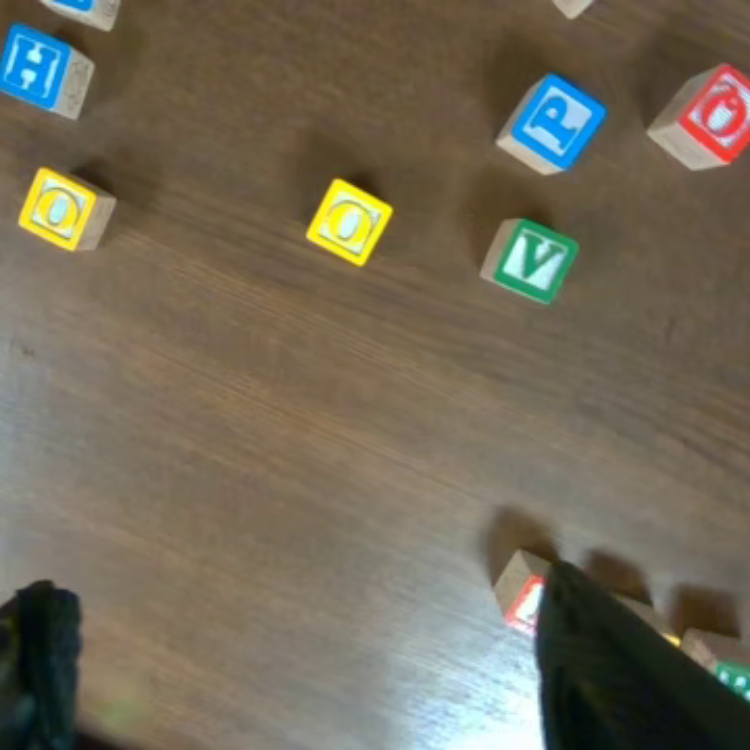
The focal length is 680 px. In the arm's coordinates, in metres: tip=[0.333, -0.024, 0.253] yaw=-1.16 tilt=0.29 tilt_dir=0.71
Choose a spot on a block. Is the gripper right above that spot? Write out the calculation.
Block: at (721, 111)
Going straight down, the gripper lands at: (326, 349)
Error right in the picture ≈ 0.167 m
Error up in the picture ≈ 0.111 m
Picture right, in the arm's axes = (cos(yaw), sin(yaw)) = (cos(-1.16), sin(-1.16)) = (0.399, -0.917)
Picture up, in the arm's axes = (-sin(yaw), cos(yaw)) = (0.917, 0.399)
Move = error right × picture right + error up × picture up = 0.167 × (0.399, -0.917) + 0.111 × (0.917, 0.399) = (0.168, -0.109) m
Goal = tip + move = (0.333, -0.024) + (0.168, -0.109) = (0.501, -0.133) m
Distance to move = √(0.168² + (-0.109)²) = 0.200 m
Lined up (within 0.02 m)? 0.200 ≥ 0.02, so no
